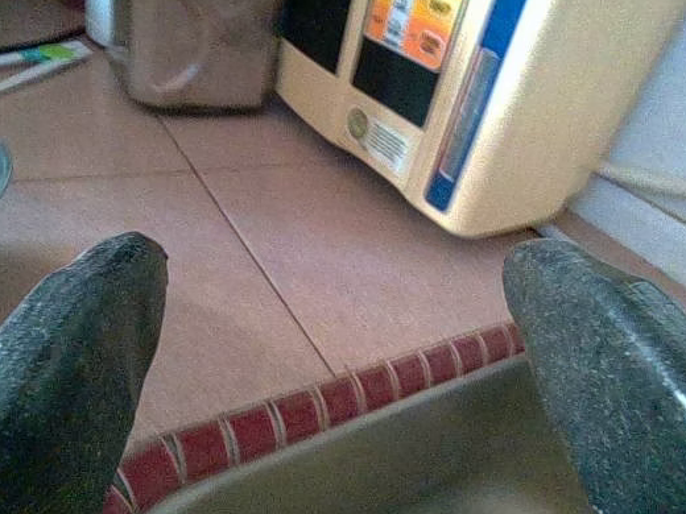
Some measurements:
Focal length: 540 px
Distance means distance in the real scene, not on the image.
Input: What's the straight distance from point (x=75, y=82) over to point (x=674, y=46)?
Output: 42.9 cm
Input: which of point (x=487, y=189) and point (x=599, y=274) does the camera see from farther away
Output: Point (x=487, y=189)
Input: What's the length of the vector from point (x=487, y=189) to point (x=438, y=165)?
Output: 3.0 cm
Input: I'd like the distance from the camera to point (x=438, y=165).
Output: 29.2 cm
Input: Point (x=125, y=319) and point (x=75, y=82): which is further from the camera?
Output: Point (x=75, y=82)
